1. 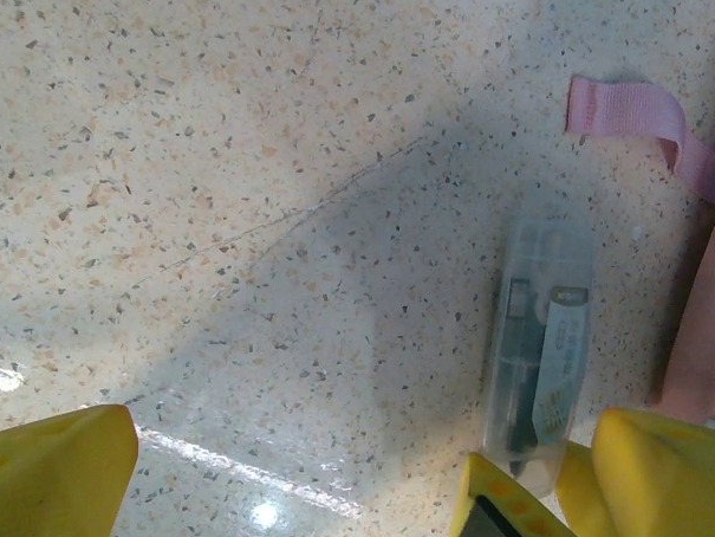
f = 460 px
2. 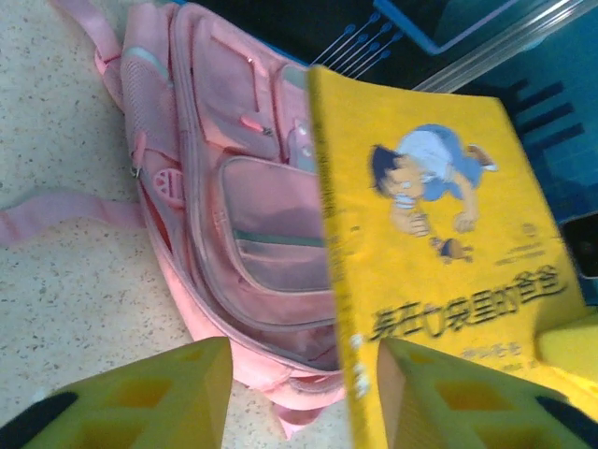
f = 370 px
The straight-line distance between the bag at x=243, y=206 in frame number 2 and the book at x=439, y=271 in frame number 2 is 20 cm.
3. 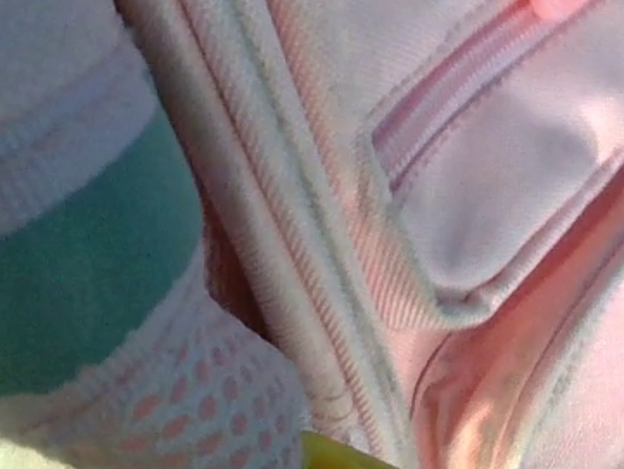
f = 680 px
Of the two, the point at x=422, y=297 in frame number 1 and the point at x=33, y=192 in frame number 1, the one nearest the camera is the point at x=33, y=192 in frame number 1.
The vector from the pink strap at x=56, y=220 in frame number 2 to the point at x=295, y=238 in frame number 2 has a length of 21 cm.
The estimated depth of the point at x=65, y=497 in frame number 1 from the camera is 7 cm.
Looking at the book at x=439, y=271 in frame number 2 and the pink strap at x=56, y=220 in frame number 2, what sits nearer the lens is the book.
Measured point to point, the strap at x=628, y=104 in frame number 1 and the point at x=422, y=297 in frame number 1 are 14 cm apart.
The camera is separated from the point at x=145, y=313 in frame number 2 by 30 cm.
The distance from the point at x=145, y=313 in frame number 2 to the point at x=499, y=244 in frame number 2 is 27 cm.
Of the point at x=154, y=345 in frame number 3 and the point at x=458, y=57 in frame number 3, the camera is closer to the point at x=154, y=345 in frame number 3.
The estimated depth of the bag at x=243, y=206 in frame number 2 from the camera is 34 cm.
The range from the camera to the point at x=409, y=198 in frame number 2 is 20 cm.
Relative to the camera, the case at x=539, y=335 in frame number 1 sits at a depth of 20 cm.
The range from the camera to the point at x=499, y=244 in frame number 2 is 20 cm.
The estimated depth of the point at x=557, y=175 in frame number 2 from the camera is 64 cm.
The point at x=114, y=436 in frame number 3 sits 6 cm from the camera.
